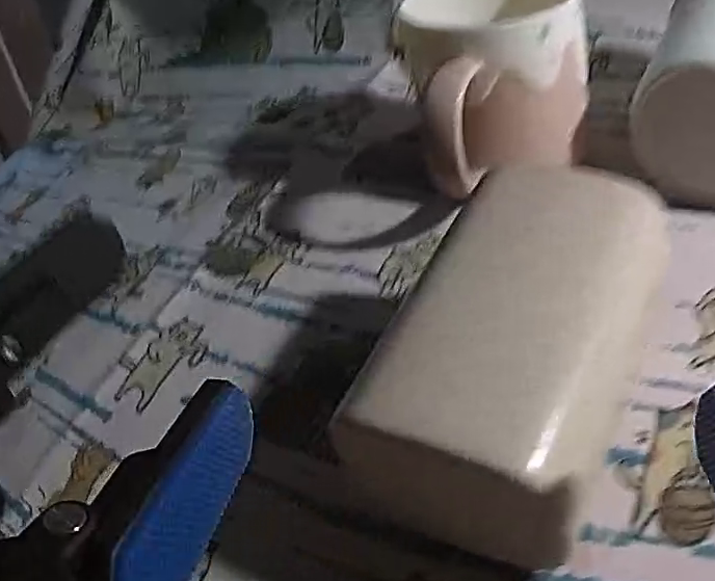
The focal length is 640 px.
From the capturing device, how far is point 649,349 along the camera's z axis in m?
0.209

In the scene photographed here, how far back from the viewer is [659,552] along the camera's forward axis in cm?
15.7

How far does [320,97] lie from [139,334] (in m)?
0.216

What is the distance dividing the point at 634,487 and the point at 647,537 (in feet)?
0.058

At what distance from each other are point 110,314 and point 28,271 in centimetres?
19.4

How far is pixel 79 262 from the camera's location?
0.421 ft

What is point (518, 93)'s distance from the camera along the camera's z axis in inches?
9.52

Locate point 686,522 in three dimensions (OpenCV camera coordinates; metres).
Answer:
(0.092, 0.071, 0.160)

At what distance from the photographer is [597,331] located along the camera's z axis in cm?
14.7

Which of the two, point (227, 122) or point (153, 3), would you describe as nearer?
point (227, 122)

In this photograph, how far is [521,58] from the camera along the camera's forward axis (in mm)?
232

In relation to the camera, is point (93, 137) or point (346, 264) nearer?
point (346, 264)

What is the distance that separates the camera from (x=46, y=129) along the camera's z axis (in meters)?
0.551

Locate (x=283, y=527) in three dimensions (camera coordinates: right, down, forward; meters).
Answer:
(-0.027, 0.078, 0.200)

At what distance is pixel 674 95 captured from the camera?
223mm

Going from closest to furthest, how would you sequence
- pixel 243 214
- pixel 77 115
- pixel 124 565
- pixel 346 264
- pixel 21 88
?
pixel 124 565, pixel 346 264, pixel 243 214, pixel 77 115, pixel 21 88

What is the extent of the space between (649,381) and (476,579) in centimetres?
8.9

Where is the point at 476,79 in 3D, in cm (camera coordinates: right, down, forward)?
(4.6, -8.3, 23.9)

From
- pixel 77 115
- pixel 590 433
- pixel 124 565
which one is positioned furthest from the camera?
pixel 77 115

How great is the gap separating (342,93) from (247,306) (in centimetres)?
19.3

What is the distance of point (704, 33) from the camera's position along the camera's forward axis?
0.223 m

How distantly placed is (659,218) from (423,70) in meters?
0.128

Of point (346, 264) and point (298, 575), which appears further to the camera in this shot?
point (346, 264)
